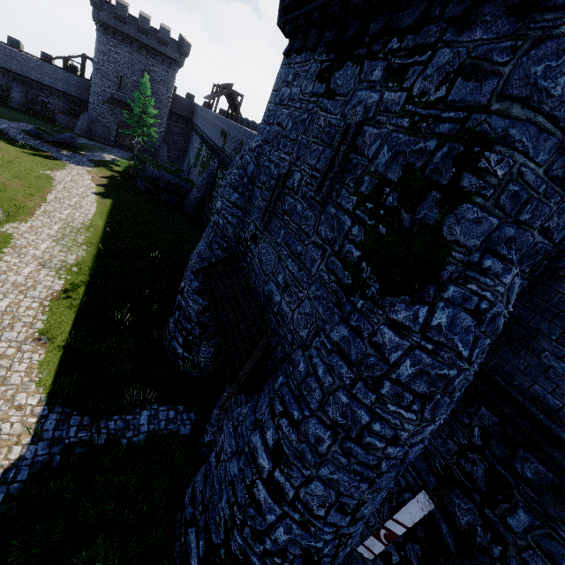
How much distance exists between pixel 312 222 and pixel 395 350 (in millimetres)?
3641

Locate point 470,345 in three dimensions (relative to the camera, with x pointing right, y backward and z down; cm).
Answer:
(272, -408, 91)

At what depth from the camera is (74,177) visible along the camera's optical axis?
87.5 ft

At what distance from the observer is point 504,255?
4086 mm

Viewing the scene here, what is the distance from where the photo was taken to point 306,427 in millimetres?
5273

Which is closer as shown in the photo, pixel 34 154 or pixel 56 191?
pixel 56 191

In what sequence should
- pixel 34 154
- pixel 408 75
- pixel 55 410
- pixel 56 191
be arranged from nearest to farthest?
pixel 408 75, pixel 55 410, pixel 56 191, pixel 34 154

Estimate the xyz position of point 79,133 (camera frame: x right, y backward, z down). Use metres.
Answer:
(-28.96, -40.38, -21.26)

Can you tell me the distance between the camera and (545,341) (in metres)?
4.97

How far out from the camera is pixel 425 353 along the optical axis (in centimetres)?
418

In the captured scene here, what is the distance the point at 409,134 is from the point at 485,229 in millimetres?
2057

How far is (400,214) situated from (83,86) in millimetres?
54649

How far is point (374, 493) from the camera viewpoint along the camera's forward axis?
17.3ft

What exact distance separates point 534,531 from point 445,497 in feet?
5.25

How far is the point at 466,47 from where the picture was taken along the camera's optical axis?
13.5 feet

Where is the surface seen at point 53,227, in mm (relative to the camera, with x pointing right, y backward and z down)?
(-14673, -18094, -3534)

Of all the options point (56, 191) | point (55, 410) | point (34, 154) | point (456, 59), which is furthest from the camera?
point (34, 154)

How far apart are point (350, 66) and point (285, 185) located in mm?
3148

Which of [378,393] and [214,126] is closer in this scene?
[378,393]

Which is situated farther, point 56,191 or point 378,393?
point 56,191

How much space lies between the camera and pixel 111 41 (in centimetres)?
3716

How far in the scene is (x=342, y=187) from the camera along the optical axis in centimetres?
605

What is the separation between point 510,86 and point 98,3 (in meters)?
50.8
